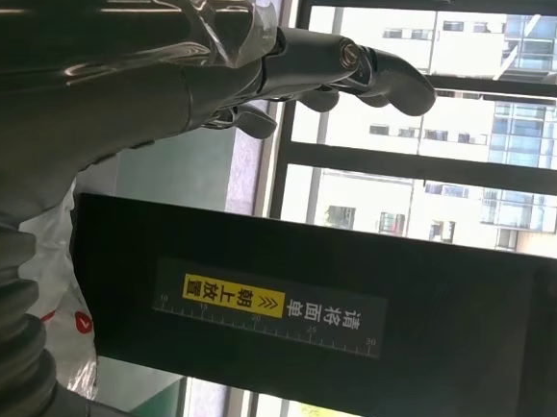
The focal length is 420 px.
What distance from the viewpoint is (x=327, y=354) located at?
0.881 ft

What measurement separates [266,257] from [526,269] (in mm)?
164

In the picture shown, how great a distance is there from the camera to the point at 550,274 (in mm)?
231

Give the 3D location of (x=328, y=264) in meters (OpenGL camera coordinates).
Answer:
(0.033, -0.037, -0.271)

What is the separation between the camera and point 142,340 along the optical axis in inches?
12.28

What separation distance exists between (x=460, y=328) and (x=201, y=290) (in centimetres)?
17.4

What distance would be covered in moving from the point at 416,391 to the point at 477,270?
8.5 centimetres

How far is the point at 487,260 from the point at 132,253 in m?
0.246

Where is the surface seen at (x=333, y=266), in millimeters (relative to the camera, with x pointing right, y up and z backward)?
(36, -38, -270)

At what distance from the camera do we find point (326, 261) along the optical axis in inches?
10.68

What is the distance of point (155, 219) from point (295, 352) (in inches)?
5.42

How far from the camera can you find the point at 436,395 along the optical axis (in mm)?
248

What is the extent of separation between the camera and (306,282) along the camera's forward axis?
10.81 inches

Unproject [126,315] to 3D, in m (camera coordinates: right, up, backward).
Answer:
(-0.110, -0.078, -0.317)

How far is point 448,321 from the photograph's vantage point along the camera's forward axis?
247 mm

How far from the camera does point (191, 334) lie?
11.78 inches

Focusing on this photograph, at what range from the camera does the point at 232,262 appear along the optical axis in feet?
0.957
